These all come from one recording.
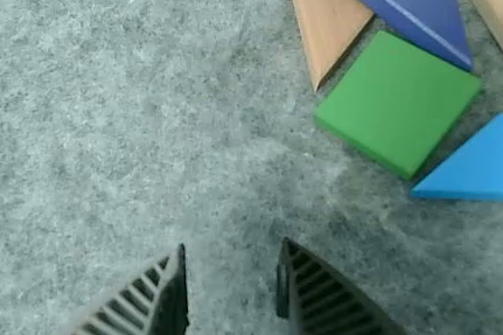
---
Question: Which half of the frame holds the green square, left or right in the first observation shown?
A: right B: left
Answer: A

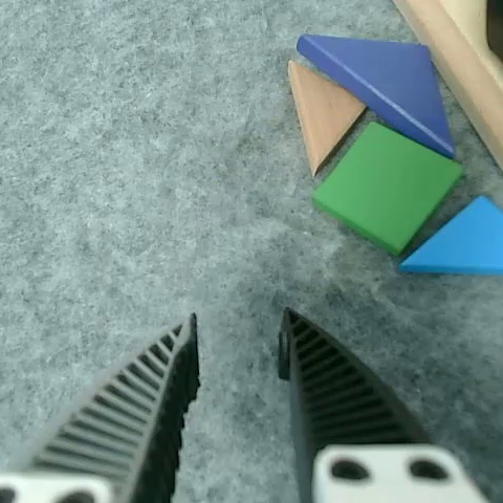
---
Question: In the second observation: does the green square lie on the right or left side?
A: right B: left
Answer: A

